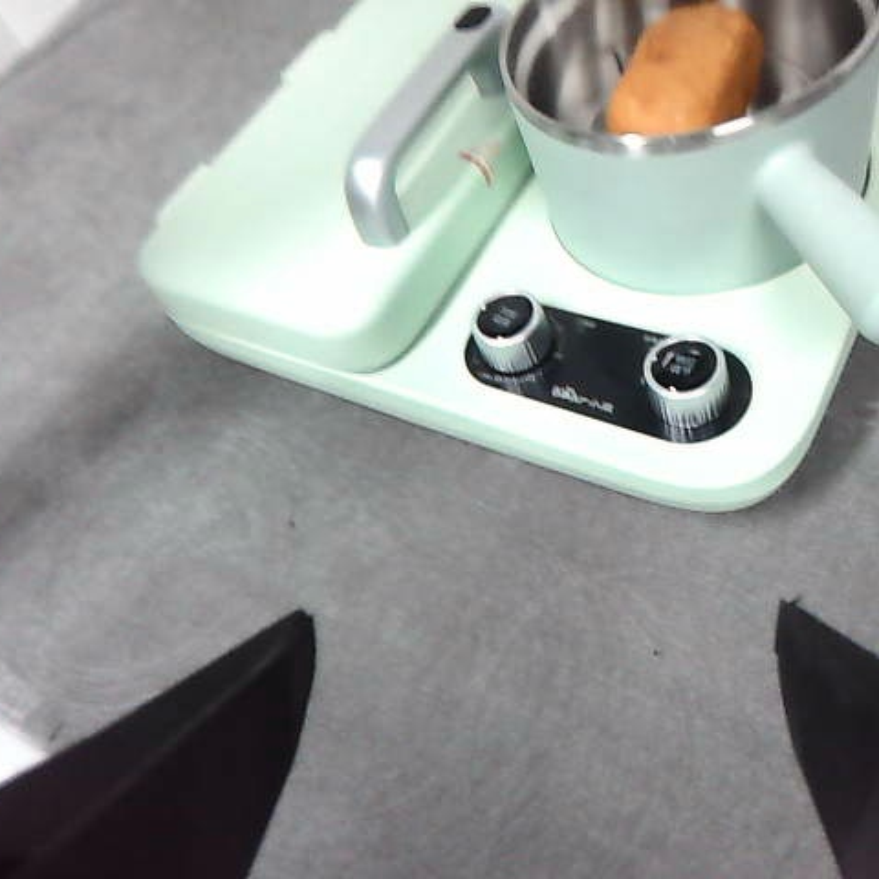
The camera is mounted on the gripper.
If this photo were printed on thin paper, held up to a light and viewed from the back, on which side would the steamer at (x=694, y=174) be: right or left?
left
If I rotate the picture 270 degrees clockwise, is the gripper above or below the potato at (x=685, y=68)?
below
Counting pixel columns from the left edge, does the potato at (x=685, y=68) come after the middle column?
yes
